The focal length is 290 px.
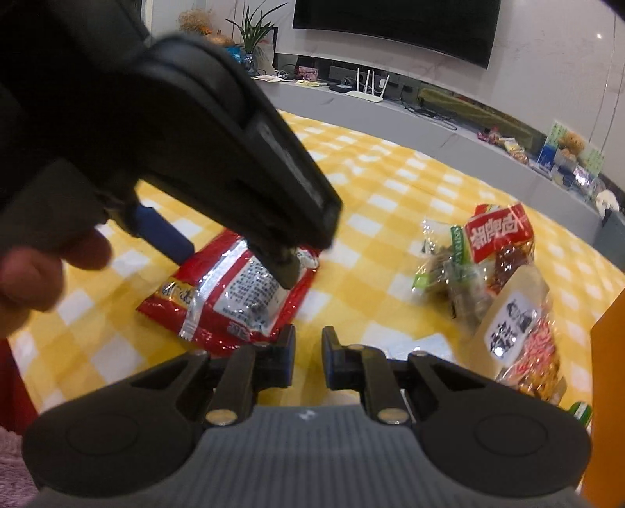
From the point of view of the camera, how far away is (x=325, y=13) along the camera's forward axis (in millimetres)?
1255

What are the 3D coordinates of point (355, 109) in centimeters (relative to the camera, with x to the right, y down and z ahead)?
(24.4, -84.1, 140.6)

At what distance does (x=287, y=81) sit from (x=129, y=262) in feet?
6.040

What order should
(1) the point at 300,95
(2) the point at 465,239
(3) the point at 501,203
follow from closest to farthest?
(2) the point at 465,239 < (3) the point at 501,203 < (1) the point at 300,95

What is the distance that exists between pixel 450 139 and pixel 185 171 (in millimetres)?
1480

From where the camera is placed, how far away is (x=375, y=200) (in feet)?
1.014

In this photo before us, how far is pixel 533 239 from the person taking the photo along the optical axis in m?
0.172

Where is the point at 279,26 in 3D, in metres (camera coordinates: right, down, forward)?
(-0.214, -1.656, 1.519)

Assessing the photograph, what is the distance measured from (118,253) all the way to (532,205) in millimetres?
1588

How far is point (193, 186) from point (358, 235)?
0.631ft

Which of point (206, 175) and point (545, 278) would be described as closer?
point (206, 175)

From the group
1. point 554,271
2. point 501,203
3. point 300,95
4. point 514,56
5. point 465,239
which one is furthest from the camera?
point 300,95

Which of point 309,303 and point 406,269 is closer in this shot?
point 309,303

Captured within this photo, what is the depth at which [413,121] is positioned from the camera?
1.277m

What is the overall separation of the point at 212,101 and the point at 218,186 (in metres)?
0.028

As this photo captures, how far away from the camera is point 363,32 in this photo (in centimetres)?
123.7

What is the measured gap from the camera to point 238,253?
180 millimetres

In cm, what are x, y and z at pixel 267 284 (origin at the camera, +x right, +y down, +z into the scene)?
(-2.5, 1.1, 17.0)

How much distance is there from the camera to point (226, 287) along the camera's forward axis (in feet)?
0.540

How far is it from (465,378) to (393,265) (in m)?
0.166

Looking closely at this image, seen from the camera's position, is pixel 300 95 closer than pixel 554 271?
No

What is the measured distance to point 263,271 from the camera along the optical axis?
0.566 ft

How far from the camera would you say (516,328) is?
14.2cm
